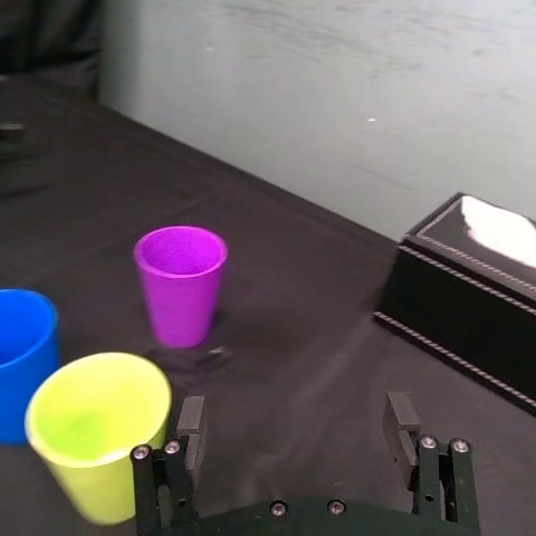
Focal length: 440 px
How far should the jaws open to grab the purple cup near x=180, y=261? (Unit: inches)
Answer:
~2.2 inches
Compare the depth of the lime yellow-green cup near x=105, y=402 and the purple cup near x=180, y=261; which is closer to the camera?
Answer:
the lime yellow-green cup
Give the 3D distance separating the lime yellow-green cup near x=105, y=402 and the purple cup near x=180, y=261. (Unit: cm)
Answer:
~14.4 centimeters
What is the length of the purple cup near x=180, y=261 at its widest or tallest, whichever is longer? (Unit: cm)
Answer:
~9.6 centimeters
